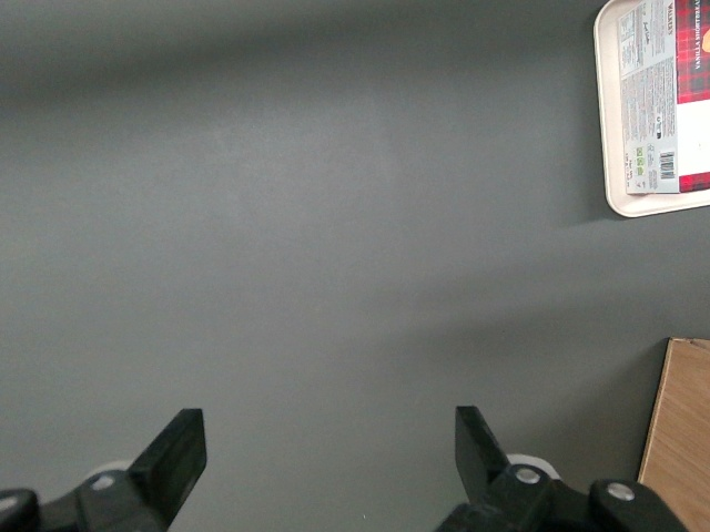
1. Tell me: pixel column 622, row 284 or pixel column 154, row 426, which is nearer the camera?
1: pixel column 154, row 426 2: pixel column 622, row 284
2
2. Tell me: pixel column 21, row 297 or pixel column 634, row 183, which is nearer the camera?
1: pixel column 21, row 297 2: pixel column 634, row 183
2
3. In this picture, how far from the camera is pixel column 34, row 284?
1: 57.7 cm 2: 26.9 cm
1
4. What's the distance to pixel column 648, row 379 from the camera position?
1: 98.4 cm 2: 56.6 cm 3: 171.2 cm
2
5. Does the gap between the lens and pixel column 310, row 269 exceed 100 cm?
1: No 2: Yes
1
